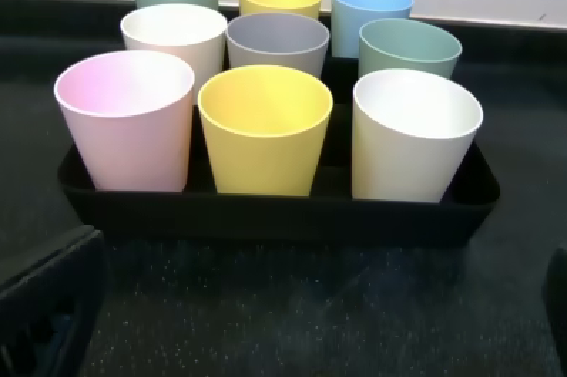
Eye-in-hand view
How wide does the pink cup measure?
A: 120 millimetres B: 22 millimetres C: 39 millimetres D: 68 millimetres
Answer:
D: 68 millimetres
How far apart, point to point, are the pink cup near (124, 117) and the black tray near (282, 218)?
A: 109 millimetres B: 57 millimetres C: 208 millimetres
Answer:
A: 109 millimetres
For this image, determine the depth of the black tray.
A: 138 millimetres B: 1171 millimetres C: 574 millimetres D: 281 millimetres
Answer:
D: 281 millimetres
